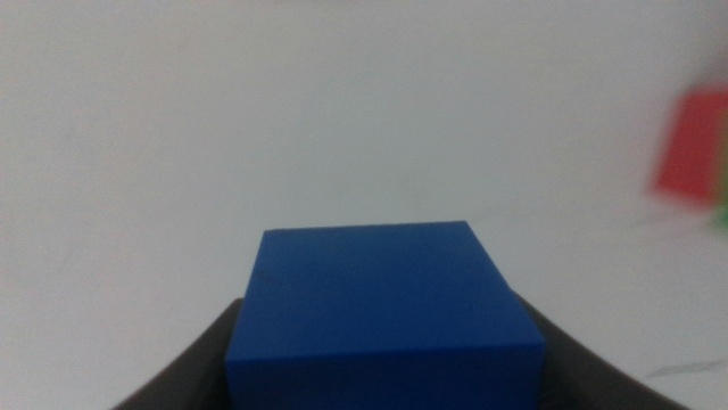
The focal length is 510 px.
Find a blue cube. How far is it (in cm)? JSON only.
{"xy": [381, 308], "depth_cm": 11.6}
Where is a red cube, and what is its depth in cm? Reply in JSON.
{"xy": [692, 144], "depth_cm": 26.2}
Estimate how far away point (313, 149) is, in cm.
27.0
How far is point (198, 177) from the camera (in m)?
0.274
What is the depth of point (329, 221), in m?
0.277
